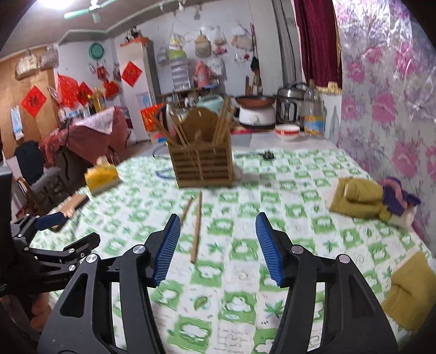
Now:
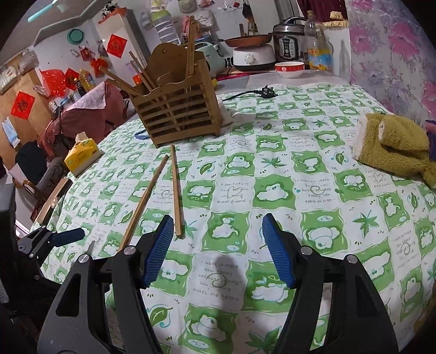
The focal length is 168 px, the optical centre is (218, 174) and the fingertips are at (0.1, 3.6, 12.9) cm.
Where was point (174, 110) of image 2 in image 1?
[201, 164]
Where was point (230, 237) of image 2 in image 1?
[247, 252]
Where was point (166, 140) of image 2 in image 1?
[189, 185]
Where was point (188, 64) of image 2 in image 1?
[217, 130]
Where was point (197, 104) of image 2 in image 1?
[220, 163]
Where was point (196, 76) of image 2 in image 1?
[225, 143]
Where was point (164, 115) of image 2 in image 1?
[191, 165]
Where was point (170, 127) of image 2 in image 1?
[195, 175]
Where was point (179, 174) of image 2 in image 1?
[205, 212]
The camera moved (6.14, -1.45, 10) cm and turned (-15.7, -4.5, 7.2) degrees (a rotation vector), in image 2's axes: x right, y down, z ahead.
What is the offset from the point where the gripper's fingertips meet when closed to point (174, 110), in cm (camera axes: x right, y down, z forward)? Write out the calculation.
Same point in image 1: (201, 164)
Lens distortion: too large to triangulate
Depth by eye ≈ 27.8 cm
Right of the camera ≈ -7.9 cm
Down from the camera ≈ -11.3 cm
From the fingertips = (right, down, depth) - fingertips = (-7.9, -11.3, 27.8) - (0.1, 3.6, 12.9) = (-8.0, -14.9, 14.9) cm
Between the fingers? no
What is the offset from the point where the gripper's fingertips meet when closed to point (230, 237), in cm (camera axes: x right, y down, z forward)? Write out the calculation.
Same point in image 1: (247, 252)
Lens distortion: too large to triangulate
Depth by eye ≈ 14.6 cm
Right of the camera ≈ 1.1 cm
Down from the camera ≈ 5.8 cm
From the fingertips = (right, down, depth) - fingertips = (1.1, 5.8, 14.6) - (0.1, 3.6, 12.9) = (1.0, 2.2, 1.7) cm
Between the fingers? no
